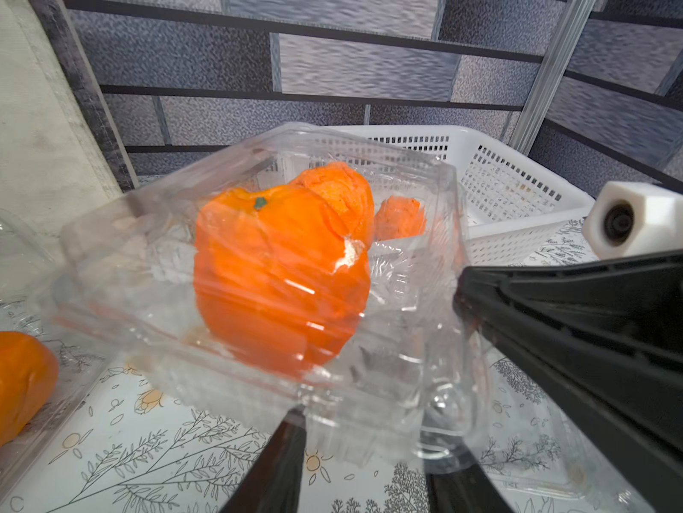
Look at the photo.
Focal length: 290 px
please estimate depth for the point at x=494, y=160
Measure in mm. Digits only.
439
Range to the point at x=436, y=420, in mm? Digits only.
77
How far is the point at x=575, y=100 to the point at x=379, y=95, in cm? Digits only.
40.5
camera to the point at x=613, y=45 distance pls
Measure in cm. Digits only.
48.4
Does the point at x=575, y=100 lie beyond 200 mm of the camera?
Yes
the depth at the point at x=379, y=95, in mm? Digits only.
549
